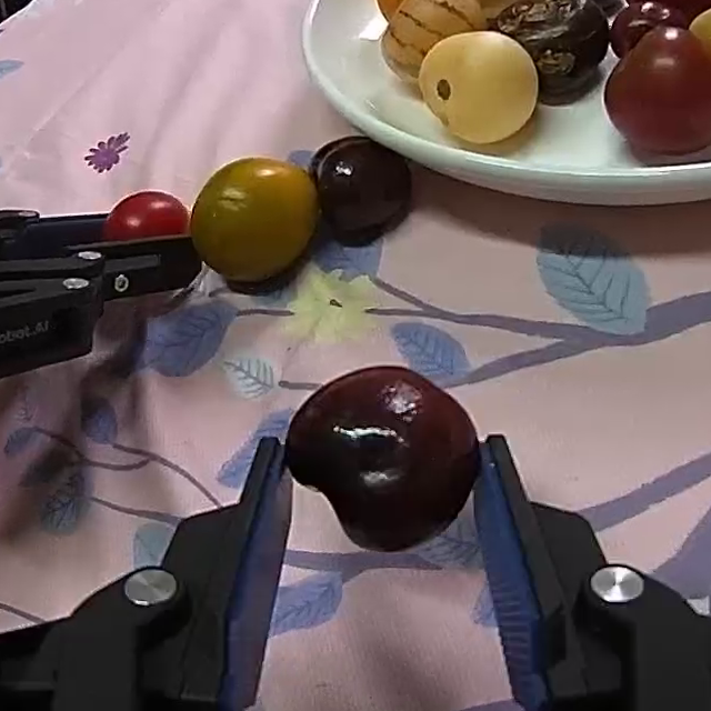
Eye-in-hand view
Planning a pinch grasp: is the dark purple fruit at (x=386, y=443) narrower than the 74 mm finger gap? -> Yes
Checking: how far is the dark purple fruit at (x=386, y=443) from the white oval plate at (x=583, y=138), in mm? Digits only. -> 150
